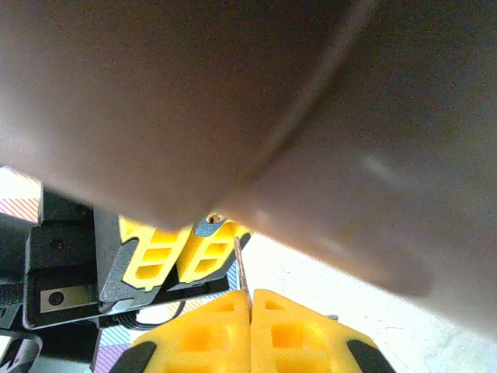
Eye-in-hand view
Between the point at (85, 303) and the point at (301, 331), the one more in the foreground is the point at (301, 331).
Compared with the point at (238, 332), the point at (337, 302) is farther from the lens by 20.7 cm.
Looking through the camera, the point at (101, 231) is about 11.8 cm away.
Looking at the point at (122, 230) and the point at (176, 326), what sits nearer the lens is the point at (176, 326).
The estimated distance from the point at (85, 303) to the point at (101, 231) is 4.4 cm.
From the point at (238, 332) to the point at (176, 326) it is 1.4 cm.
